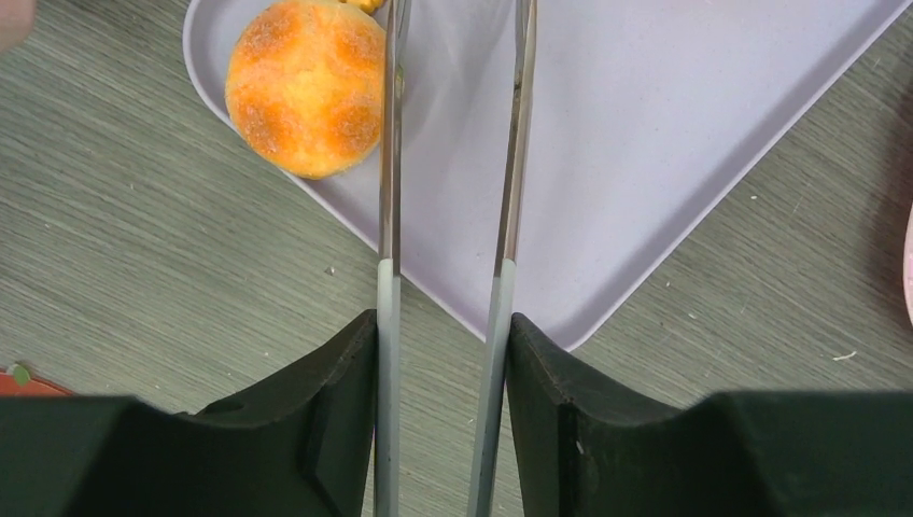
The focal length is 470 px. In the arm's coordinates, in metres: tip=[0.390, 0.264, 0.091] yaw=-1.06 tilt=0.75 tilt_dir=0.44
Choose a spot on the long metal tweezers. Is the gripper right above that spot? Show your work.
Long metal tweezers: at (388, 420)
Where the gripper would land: (435, 285)
Gap right in the image ≈ -0.015 m
Gap up in the image ≈ -0.023 m
Image right, in the arm's axes = (cos(yaw), sin(yaw)) = (cos(-1.06), sin(-1.06)) = (0.489, -0.872)
Image up, in the arm's axes = (-sin(yaw), cos(yaw)) = (0.872, 0.489)
Move = gap right · image right + gap up · image up = -0.015 · (0.489, -0.872) + (-0.023) · (0.872, 0.489) = (-0.027, 0.002) m
Target = tip + move = (0.390, 0.264) + (-0.027, 0.002) = (0.363, 0.266) m
Distance to move = √((-0.027)² + 0.002²) = 0.027 m
Lined up (within 0.02 m)? 0.027 ≥ 0.02, so no
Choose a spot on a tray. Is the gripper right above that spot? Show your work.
Tray: at (679, 81)
Where the gripper would land: (435, 285)
Gap right in the image ≈ 0.112 m
Gap up in the image ≈ 0.092 m
Image right, in the arm's axes = (cos(yaw), sin(yaw)) = (cos(-1.06), sin(-1.06)) = (0.489, -0.872)
Image up, in the arm's axes = (-sin(yaw), cos(yaw)) = (0.872, 0.489)
Move = gap right · image right + gap up · image up = 0.112 · (0.489, -0.872) + 0.092 · (0.872, 0.489) = (0.135, -0.053) m
Target = tip + move = (0.390, 0.264) + (0.135, -0.053) = (0.525, 0.211) m
Distance to move = √(0.135² + (-0.053)²) = 0.145 m
Lined up (within 0.02 m)? 0.145 ≥ 0.02, so no
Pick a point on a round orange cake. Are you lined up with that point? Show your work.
Round orange cake: at (306, 67)
Where the gripper would land: (435, 285)
Gap right in the image ≈ -0.046 m
Gap up in the image ≈ 0.085 m
Image right, in the arm's axes = (cos(yaw), sin(yaw)) = (cos(-1.06), sin(-1.06)) = (0.489, -0.872)
Image up, in the arm's axes = (-sin(yaw), cos(yaw)) = (0.872, 0.489)
Move = gap right · image right + gap up · image up = -0.046 · (0.489, -0.872) + 0.085 · (0.872, 0.489) = (0.052, 0.082) m
Target = tip + move = (0.390, 0.264) + (0.052, 0.082) = (0.442, 0.346) m
Distance to move = √(0.052² + 0.082²) = 0.097 m
Lined up (within 0.02 m)? 0.097 ≥ 0.02, so no
